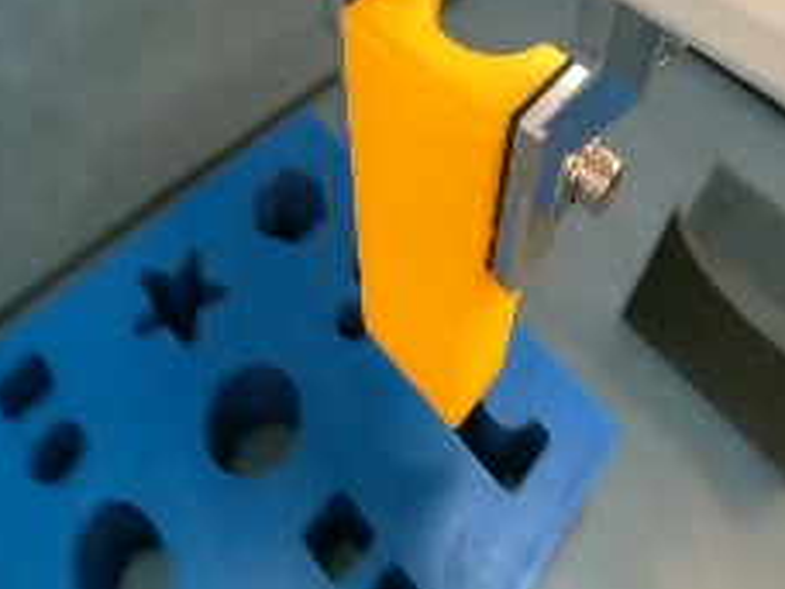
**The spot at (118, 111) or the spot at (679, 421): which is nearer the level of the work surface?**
The spot at (679, 421).

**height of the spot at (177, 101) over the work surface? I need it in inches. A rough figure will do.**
1 in.

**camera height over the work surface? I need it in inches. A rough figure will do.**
11 in.

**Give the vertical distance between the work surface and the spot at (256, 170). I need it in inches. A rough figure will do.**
2 in.

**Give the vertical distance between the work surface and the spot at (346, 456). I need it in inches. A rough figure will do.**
2 in.

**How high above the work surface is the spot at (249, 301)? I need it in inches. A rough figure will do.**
2 in.

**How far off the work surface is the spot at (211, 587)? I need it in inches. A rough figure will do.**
2 in.

